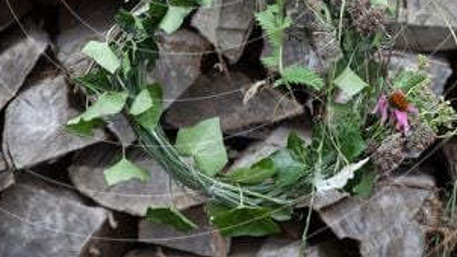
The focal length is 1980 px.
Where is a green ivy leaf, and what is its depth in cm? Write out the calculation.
Pixel: (245, 219)
Opposite edges: (208, 215), (285, 219)
Size in the image = sqrt((285 - 208)^2 + (219 - 215)^2) = 77 px
Actual size ≈ 7.2 cm
Depth = focal length * actual size / size in the image = 1980 * 7.2 / 77 = 185.1 cm
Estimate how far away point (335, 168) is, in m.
1.793
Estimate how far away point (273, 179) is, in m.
1.826
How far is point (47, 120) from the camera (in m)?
1.957
